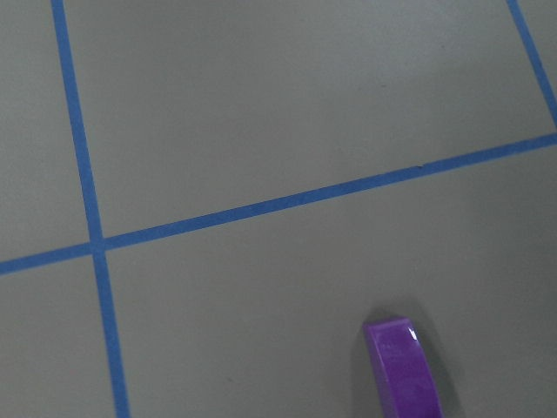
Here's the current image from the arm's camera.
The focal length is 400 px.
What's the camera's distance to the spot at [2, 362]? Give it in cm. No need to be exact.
approx. 28 centimeters
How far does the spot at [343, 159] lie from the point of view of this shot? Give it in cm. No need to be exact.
approx. 32 centimeters
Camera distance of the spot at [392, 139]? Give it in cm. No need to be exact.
approx. 33 centimeters
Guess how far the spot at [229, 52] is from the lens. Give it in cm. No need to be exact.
approx. 33 centimeters
